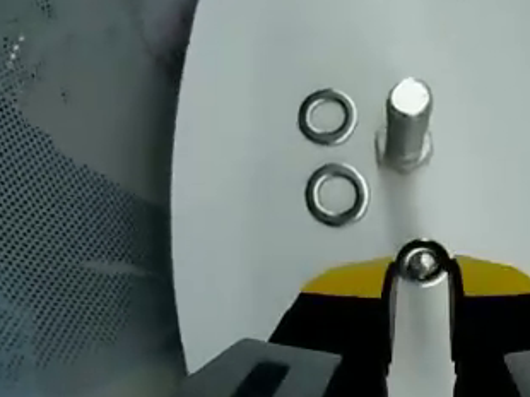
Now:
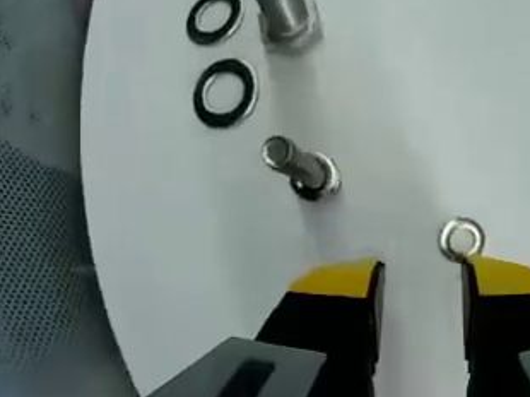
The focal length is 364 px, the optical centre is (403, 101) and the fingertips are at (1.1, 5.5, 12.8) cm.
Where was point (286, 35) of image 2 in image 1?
[400, 158]
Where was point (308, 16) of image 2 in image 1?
[422, 148]
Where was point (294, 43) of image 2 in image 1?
[406, 166]
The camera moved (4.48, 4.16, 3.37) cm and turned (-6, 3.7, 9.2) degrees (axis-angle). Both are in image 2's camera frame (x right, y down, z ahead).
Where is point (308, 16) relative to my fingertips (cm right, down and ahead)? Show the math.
In image 1: (422, 148)
Lens distortion: small
Without the rotation = (422, 148) rotated by (6, -3.7, -9.2) degrees = (403, 108)
Disparity in x = 403 - 308 = 95 px
Pixels from centre = 403 - 403 = 0 px
Depth = (focal length * move right - pixels from centre * move ahead) / disparity = (364 * 4.48 - 0 * 3.37) / 95 = (1630.72 - 0) / 95 = 1630.72 / 95 = 17.2 cm
Right of the camera ~ -4.7 cm
Down from the camera ~ -4.2 cm
Offset = (right, down, depth) - fingertips = (-4.7, -4.2, 17.2) - (1.1, 5.5, 12.8) = (-5.8, -9.7, 4.4) cm
Between the fingers? no
